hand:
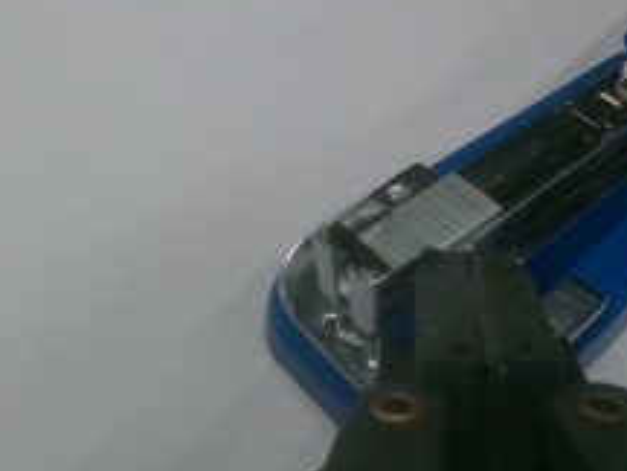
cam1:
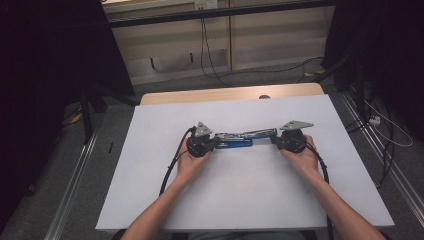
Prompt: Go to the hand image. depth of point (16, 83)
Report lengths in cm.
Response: 20.4 centimetres.

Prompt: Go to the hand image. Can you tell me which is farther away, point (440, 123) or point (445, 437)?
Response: Point (440, 123) is the more distant one.

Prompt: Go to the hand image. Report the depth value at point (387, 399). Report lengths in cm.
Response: 7.0 centimetres from the camera.

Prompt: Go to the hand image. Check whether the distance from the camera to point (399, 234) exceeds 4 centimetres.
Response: Yes

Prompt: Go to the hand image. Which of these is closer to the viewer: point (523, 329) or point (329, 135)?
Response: It's point (523, 329).

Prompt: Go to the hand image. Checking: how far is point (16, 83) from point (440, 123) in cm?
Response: I get 12.7 centimetres.

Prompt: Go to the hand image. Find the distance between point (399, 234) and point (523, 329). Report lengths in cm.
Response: About 2.3 centimetres apart.

